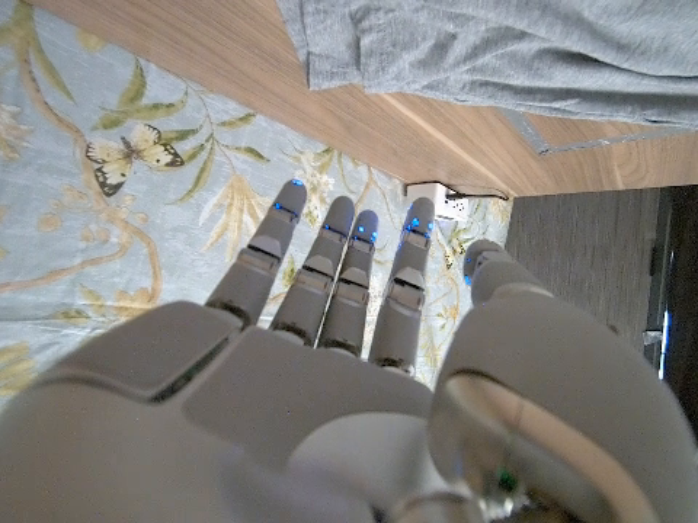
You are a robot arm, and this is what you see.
Prompt: How far from the camera would you say point (582, 41) is? Round it.
Response: From the viewpoint of this photo, point (582, 41) is 8 inches away.

Prompt: Estimate the distance between the camera and the shorts seen at (578, 66). Round it.
Response: Along the camera's viewing axis, the shorts seen at (578, 66) are 9 inches out.

Prompt: closest to cam between point (445, 228) and point (665, 368)?
Response: From the camera's viewpoint, the closer of point (445, 228) and point (665, 368) is point (445, 228).

Prompt: distance camera point (386, 266)
Round it.
Response: Looking through the camera, point (386, 266) is about 25 inches away.

Prompt: How far into the scene is point (290, 172), counting from the camera? Round it.
Response: Looking through the camera, point (290, 172) is about 19 inches away.

Prompt: Depth reading at point (579, 25)? Round it.
Response: From the viewpoint of this photo, point (579, 25) is 8 inches away.

